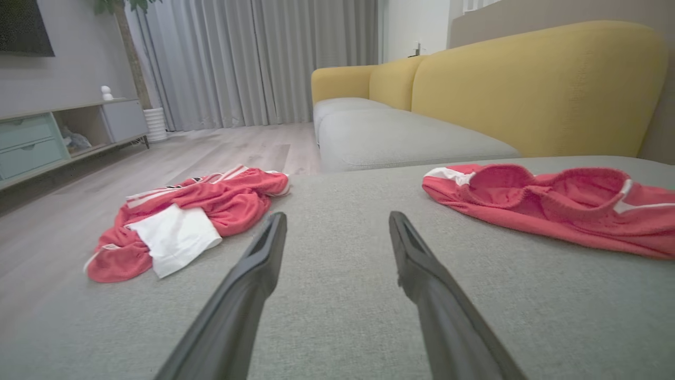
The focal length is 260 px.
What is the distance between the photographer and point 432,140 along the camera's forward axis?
2.570 feet

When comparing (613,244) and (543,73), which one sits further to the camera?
(543,73)

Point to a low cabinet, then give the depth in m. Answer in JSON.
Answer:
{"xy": [57, 138], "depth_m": 1.617}

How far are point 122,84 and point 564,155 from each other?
3762 millimetres

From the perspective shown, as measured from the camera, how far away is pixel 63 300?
246 mm

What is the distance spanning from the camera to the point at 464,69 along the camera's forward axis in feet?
3.53

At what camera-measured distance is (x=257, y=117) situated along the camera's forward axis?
3679 millimetres

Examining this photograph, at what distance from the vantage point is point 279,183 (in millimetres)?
387

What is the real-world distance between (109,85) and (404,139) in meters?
3.22

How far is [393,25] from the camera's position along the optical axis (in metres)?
2.80

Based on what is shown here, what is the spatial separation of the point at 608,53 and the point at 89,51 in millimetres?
3605

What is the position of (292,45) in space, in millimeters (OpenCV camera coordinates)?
(-595, -2066, 3369)

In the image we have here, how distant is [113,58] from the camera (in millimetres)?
2579

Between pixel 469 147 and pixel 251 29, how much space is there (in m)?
3.56

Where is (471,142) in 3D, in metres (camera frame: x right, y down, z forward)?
(0.408, -0.179, 0.778)

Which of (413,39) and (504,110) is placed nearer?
(504,110)

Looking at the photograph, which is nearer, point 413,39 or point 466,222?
point 466,222

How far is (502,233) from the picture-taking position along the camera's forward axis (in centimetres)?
28.0
